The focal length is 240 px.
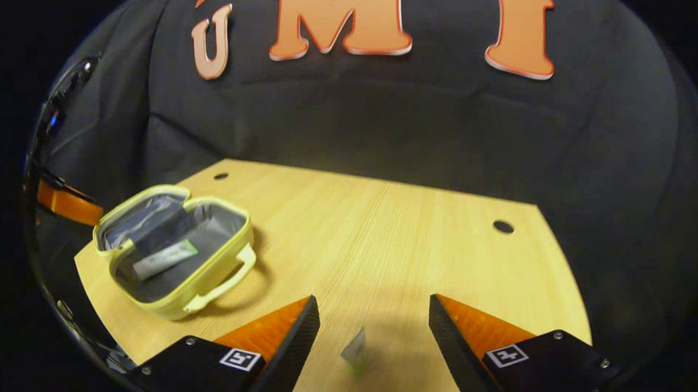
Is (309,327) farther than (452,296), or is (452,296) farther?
(452,296)

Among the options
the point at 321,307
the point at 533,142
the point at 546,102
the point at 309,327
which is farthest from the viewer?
the point at 533,142

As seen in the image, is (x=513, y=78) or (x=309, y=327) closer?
(x=309, y=327)

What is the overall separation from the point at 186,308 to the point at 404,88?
0.624m

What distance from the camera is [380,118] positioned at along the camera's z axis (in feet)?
1.821

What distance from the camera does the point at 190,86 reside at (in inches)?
26.22

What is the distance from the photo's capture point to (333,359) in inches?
9.27

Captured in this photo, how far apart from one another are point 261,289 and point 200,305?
0.117m

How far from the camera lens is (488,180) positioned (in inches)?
21.74

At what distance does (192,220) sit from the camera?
1.492ft

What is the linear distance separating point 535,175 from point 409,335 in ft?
1.785

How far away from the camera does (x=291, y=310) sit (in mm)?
127

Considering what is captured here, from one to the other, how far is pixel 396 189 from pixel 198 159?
2.779ft

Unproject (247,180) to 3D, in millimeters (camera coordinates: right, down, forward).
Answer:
(-330, -59, 717)

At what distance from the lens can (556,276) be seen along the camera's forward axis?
0.307 metres

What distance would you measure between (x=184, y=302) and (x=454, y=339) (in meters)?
0.332

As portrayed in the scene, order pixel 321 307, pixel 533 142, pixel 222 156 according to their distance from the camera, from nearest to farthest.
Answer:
1. pixel 321 307
2. pixel 533 142
3. pixel 222 156

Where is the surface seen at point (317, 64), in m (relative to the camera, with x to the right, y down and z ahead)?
(-0.086, -0.370, 0.505)

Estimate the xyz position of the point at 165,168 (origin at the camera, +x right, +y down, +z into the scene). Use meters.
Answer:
(-0.794, -0.138, 0.786)

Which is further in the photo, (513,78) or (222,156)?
(222,156)

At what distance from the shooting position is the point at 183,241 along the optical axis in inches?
16.19

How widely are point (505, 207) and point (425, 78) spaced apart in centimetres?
42.8

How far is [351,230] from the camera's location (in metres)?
0.490
